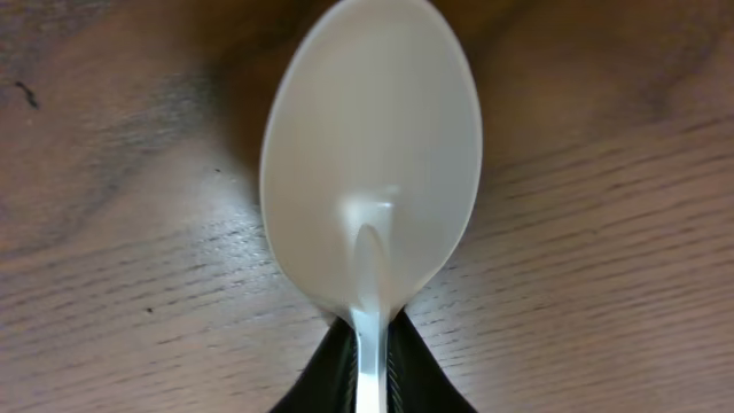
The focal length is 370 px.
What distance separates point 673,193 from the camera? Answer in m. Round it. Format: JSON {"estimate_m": 0.07}
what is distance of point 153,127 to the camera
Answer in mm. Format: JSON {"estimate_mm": 64}
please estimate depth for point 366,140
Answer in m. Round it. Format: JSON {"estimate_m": 0.07}
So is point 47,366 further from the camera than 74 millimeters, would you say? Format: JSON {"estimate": true}
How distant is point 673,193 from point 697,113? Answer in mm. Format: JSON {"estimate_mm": 17}
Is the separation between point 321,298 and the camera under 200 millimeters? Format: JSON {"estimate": true}
